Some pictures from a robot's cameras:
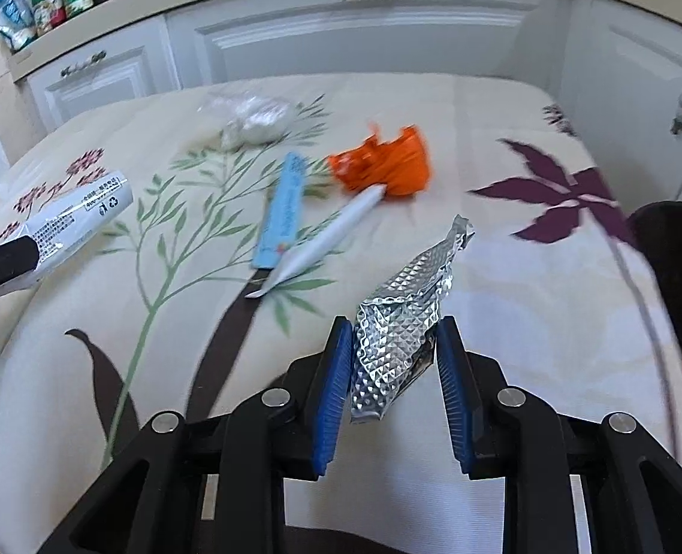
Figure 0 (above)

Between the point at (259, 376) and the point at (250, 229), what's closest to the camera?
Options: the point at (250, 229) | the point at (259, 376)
the point at (259, 376)
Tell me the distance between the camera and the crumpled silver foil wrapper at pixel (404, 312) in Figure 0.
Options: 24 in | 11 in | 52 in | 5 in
5 in
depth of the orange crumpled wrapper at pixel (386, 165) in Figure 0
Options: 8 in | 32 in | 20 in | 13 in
8 in
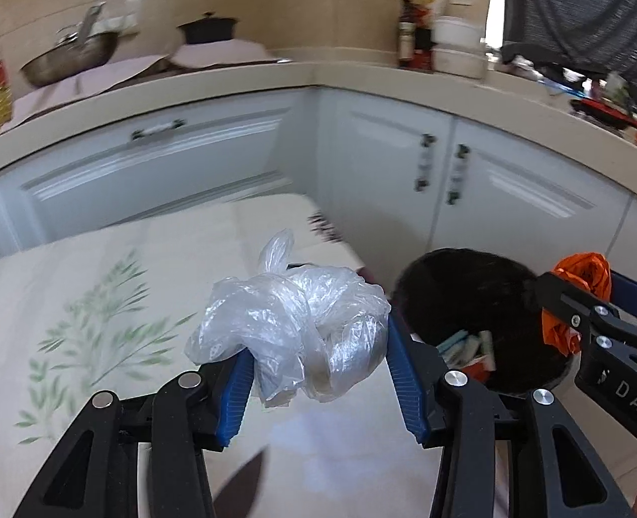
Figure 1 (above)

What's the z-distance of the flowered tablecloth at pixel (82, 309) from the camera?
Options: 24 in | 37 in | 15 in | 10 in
10 in
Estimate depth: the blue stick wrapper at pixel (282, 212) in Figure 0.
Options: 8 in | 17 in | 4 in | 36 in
8 in
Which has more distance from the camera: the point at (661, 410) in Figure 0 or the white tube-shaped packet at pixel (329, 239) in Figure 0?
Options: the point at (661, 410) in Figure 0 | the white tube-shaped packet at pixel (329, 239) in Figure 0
the white tube-shaped packet at pixel (329, 239) in Figure 0
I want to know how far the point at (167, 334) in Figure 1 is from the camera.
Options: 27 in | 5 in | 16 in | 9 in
9 in
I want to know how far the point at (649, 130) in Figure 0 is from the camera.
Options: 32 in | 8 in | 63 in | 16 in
16 in
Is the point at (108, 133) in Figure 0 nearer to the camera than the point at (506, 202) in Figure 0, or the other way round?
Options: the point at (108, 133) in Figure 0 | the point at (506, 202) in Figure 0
the point at (506, 202) in Figure 0
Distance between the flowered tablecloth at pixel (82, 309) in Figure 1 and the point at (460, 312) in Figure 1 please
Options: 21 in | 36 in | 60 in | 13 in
21 in
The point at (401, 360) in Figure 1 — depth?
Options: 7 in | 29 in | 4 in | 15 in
4 in
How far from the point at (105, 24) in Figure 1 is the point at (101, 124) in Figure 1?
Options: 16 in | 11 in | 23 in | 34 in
23 in
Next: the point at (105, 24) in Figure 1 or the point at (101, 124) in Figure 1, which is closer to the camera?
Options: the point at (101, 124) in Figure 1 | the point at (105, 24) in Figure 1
the point at (101, 124) in Figure 1
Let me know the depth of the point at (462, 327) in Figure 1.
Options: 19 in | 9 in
19 in
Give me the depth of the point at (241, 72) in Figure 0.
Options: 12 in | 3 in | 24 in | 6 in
24 in
